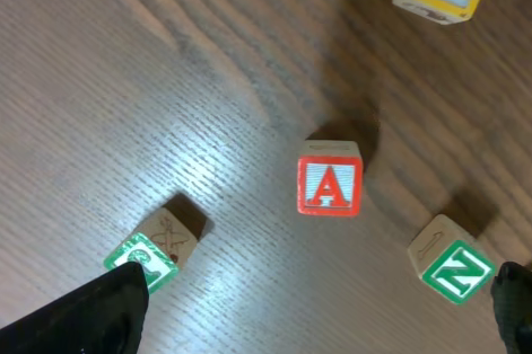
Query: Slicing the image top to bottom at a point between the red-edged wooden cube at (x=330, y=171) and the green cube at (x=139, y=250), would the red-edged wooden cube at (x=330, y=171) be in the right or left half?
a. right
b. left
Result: a.
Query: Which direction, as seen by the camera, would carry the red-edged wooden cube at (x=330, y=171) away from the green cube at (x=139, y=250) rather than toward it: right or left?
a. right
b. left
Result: a.
